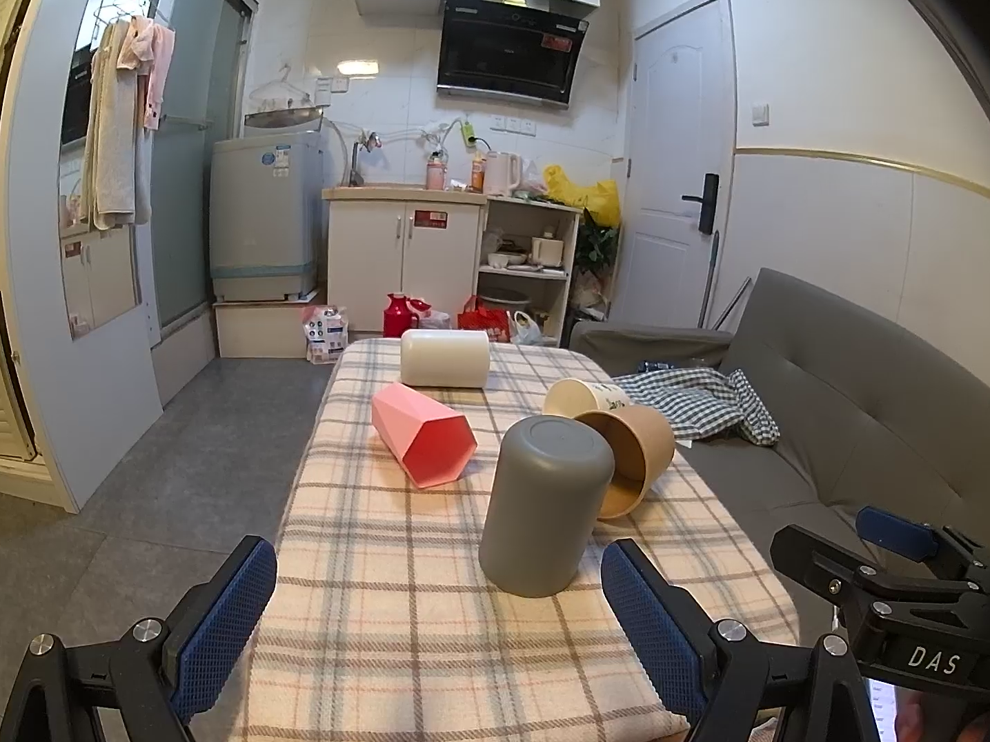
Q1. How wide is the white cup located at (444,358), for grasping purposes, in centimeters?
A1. 6.9 centimeters

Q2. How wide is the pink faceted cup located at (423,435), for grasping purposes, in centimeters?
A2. 5.8 centimeters

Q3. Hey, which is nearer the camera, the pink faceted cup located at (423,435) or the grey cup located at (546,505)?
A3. the grey cup

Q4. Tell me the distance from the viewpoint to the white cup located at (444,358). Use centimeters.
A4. 48.6 centimeters

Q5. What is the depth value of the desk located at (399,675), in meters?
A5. 0.199 meters

